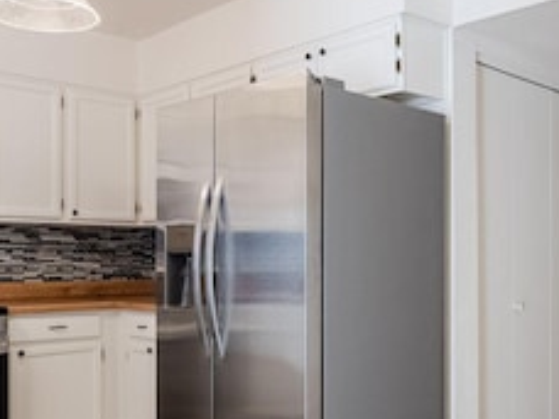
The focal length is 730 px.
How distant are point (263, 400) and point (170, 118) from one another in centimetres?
128

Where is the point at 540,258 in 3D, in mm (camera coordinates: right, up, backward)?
(1353, -259, -3713)

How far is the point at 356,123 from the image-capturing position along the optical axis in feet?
9.05

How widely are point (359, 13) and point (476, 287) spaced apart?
132 cm

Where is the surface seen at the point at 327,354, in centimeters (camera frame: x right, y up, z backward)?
(18, -52, -260)

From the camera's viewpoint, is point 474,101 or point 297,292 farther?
point 474,101

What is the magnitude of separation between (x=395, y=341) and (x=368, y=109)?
0.92 metres

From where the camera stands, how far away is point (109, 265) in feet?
15.6

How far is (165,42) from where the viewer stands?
4401mm

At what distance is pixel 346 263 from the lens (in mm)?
2687

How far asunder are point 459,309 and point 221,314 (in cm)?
105

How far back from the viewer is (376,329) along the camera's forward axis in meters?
2.78

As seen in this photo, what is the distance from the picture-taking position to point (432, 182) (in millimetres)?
3053

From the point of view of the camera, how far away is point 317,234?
2.60 meters

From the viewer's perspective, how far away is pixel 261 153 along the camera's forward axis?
2.75 metres

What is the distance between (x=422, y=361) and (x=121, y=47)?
2.73 meters

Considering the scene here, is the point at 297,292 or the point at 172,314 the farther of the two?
the point at 172,314

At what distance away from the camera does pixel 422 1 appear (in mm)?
3086

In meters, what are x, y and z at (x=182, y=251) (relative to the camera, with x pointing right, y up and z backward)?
(-0.40, -0.18, -3.05)

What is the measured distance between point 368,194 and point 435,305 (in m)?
0.61
